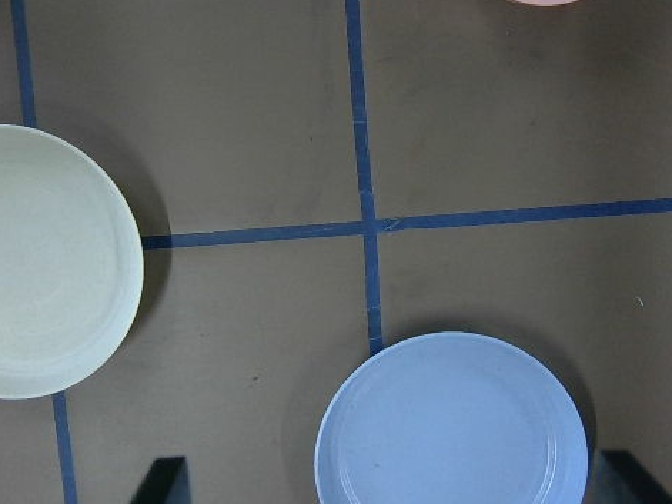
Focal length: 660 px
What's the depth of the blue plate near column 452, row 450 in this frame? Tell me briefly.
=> The blue plate near column 452, row 450 is at a depth of 51.5 centimeters.
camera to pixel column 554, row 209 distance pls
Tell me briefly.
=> From the lens, pixel column 554, row 209 is about 48.9 centimeters away.
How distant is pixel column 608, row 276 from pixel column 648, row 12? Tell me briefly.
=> The straight-line distance between pixel column 648, row 12 and pixel column 608, row 276 is 19.5 centimeters.
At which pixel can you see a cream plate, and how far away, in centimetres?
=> column 9, row 259, 50.2 centimeters
